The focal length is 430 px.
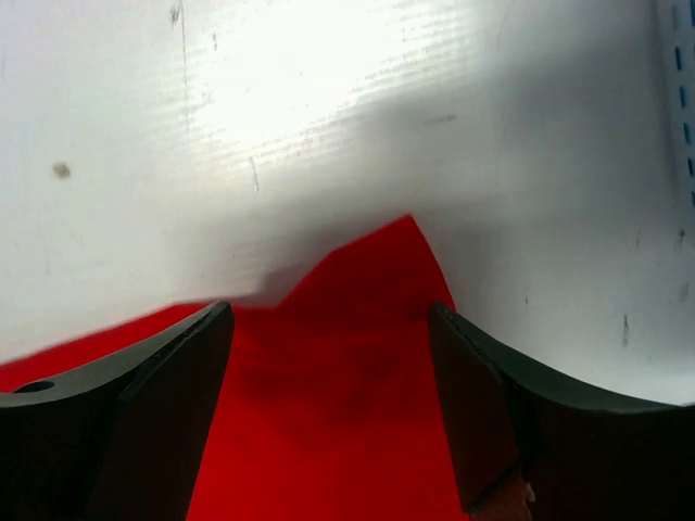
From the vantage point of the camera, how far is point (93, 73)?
0.15 m

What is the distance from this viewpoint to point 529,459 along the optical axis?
0.07m

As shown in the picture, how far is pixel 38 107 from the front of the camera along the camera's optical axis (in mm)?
153

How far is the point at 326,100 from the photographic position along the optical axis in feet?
0.48

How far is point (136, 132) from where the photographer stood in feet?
0.50

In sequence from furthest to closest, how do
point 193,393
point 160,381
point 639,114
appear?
point 639,114 > point 193,393 > point 160,381

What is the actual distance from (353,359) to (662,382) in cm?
12.8

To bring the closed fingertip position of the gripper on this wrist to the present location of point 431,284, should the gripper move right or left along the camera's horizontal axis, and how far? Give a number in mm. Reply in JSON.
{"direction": "right", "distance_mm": 38}

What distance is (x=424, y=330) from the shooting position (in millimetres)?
169

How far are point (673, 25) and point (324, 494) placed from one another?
0.23m

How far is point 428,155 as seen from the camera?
149 millimetres

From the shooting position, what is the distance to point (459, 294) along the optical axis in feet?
0.54

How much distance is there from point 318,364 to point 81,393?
0.12m

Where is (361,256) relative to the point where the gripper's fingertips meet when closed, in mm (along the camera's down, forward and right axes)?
(-20, 13, 11)

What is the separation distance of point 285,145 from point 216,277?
0.06 metres

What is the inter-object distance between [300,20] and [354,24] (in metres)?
0.02

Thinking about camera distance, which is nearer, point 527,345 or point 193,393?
point 193,393

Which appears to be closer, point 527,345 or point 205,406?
point 205,406

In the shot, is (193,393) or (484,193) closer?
(193,393)

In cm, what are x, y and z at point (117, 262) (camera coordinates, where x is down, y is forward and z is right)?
(-0.2, 17.1, -9.3)

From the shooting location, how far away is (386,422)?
7.40 inches

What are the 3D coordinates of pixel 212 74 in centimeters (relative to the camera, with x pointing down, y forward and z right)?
(-6.6, 14.5, -4.7)

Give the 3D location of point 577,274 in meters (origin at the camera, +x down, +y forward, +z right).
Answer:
(0.003, 0.160, 0.087)

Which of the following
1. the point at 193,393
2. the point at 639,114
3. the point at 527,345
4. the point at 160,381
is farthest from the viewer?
the point at 527,345

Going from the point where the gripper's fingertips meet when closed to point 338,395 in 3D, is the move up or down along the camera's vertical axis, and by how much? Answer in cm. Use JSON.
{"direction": "down", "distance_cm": 3.9}

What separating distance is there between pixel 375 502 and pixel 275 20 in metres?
0.21

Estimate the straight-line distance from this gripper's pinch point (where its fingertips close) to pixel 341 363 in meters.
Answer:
0.04
